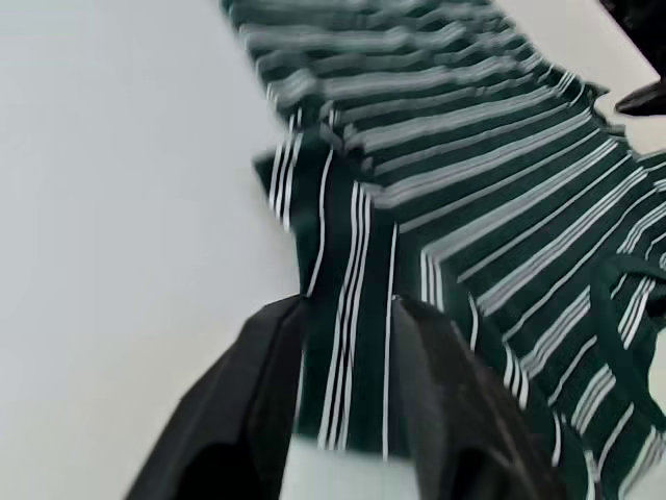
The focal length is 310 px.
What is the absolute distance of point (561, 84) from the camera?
0.327 meters

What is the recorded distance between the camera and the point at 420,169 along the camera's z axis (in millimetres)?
199

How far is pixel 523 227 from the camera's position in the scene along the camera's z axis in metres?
0.218

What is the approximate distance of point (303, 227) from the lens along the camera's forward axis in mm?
148

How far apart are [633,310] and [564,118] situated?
0.192m

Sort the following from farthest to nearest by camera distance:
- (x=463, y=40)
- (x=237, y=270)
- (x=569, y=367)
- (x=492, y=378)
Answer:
1. (x=463, y=40)
2. (x=569, y=367)
3. (x=237, y=270)
4. (x=492, y=378)

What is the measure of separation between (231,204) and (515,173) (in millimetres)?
210

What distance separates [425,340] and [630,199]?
0.329 metres

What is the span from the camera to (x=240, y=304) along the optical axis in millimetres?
131

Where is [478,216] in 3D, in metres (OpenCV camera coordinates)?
(0.091, -0.036, 0.205)

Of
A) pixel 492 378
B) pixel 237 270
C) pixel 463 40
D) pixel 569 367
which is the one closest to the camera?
pixel 492 378

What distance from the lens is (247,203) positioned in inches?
5.76

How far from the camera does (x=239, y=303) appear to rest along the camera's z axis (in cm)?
13.1

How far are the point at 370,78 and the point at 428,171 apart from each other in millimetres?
76

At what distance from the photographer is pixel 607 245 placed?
0.243 m

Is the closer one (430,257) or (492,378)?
(492,378)

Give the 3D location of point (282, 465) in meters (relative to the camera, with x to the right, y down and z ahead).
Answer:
(-0.013, 0.044, 0.072)

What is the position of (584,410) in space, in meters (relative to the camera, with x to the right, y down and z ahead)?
(0.143, 0.081, 0.182)

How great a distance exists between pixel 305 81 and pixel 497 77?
20.3cm

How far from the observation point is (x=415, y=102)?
0.225 m

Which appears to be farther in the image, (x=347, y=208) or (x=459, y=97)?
(x=459, y=97)

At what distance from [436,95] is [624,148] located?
0.233 meters
